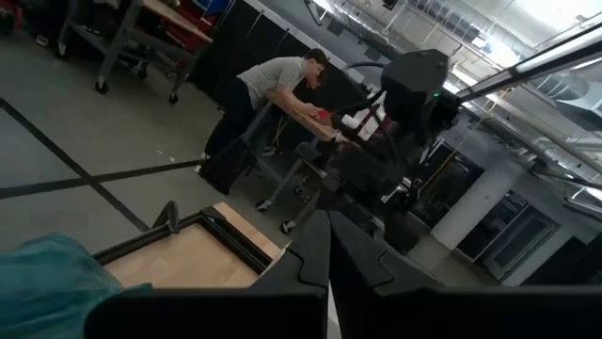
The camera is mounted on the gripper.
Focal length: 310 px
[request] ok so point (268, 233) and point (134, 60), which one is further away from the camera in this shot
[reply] point (134, 60)
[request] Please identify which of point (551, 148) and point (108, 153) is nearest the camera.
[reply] point (108, 153)
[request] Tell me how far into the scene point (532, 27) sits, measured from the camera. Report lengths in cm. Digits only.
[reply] 306
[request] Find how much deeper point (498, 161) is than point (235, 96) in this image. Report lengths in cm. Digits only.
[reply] 202
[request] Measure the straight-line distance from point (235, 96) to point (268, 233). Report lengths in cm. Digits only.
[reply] 134
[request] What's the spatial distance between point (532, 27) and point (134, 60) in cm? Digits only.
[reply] 448
